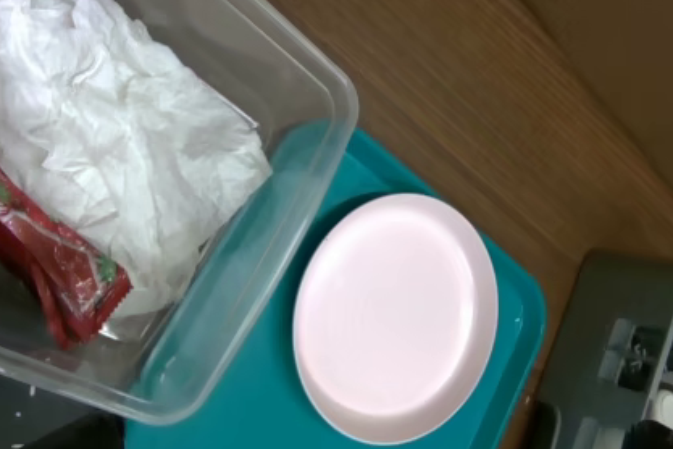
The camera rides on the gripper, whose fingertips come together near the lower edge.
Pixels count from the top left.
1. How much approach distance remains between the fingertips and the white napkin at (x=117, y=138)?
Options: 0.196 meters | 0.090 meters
0.196 meters
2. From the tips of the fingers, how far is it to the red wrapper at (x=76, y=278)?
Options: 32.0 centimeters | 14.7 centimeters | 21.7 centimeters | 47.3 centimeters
21.7 centimeters
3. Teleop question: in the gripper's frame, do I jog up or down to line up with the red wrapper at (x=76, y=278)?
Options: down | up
down
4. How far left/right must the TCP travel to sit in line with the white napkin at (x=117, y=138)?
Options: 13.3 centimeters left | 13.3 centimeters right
13.3 centimeters left
